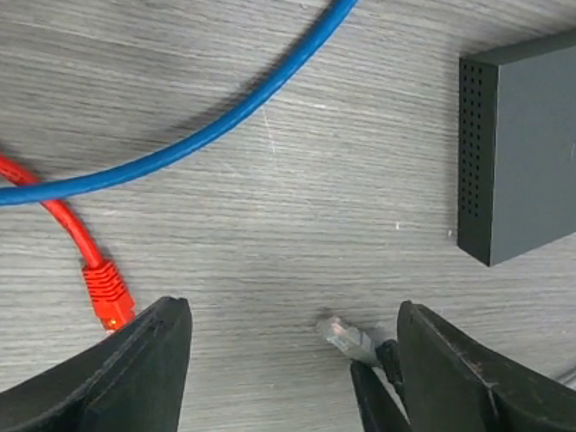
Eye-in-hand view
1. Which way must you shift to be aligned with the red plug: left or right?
Left.
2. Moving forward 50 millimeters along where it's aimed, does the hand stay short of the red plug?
No.
